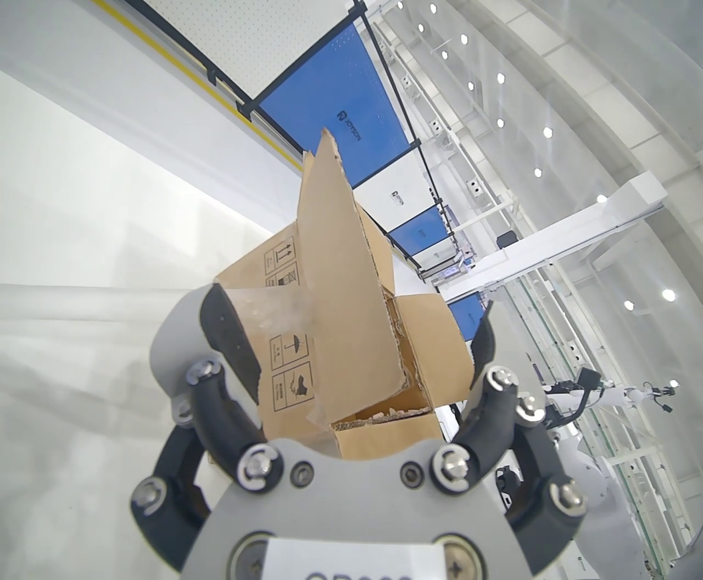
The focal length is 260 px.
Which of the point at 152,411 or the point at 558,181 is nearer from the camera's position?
the point at 152,411

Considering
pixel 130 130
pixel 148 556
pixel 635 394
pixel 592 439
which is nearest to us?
pixel 148 556

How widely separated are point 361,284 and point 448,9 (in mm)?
9302

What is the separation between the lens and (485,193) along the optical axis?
21.904 feet

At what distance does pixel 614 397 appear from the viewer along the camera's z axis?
4.971ft

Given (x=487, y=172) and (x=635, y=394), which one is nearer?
(x=635, y=394)

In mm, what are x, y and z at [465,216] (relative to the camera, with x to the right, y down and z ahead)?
(2740, -1896, 6685)

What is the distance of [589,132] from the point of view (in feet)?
17.744

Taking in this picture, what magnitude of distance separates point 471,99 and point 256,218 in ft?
25.542

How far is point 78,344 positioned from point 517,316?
825.4 centimetres

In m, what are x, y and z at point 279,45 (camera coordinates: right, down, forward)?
(-0.560, -1.715, 1.745)

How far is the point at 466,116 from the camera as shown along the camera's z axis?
6803 millimetres

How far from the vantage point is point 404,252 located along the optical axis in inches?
199.59

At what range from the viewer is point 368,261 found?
0.161 m

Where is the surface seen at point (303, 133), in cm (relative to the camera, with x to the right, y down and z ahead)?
(-50.6, -145.5, 239.7)

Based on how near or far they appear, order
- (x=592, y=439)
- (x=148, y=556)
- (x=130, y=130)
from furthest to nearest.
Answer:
(x=592, y=439) → (x=130, y=130) → (x=148, y=556)

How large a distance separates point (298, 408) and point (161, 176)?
0.382 meters

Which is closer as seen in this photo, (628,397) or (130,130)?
(130,130)

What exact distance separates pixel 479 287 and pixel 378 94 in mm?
5383

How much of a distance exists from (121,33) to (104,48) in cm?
24.1

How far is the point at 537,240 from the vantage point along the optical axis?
594.6 cm

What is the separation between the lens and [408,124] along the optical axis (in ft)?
8.573

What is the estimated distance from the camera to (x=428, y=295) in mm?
568
